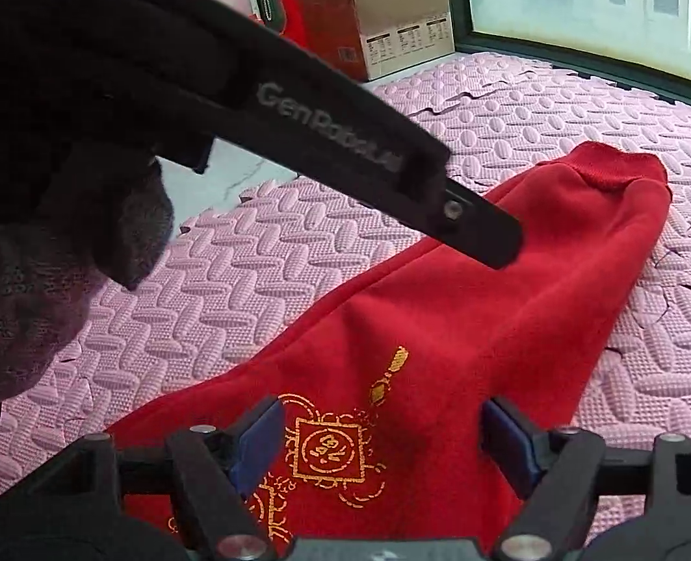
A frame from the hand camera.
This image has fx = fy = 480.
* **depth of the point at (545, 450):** 85 mm
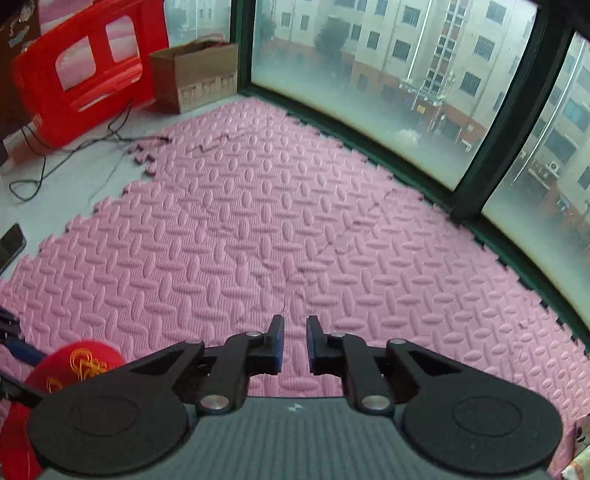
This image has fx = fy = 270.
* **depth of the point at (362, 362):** 76 mm
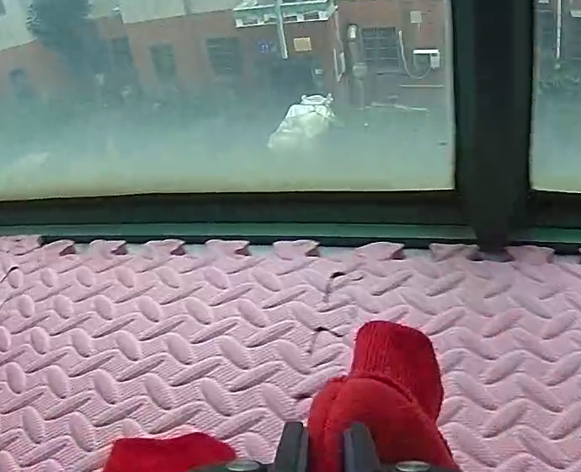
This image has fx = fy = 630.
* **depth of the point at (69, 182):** 578 mm
